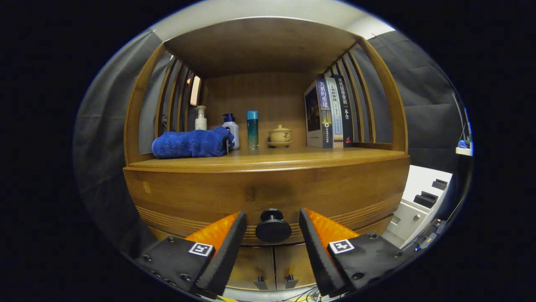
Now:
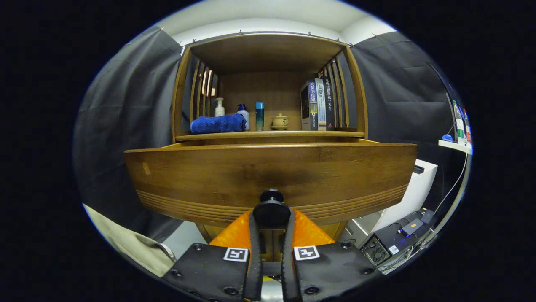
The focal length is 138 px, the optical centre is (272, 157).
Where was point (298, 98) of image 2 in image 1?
[302, 105]
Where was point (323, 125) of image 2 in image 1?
[340, 140]
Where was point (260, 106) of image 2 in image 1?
[253, 115]
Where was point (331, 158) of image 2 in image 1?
moved
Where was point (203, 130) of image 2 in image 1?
[167, 154]
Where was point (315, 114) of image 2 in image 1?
[329, 124]
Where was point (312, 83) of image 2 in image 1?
[322, 83]
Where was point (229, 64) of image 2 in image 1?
[213, 63]
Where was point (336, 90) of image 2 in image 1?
[353, 93]
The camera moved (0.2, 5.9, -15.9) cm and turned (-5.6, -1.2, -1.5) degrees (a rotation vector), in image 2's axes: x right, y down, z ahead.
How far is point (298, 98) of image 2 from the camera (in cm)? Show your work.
Match in image 1: (302, 105)
Lens distortion: too large to triangulate
Depth by eye ≈ 65.0 cm
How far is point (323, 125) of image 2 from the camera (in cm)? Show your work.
Match in image 1: (340, 140)
Lens distortion: too large to triangulate
Depth by eye ≈ 51.5 cm
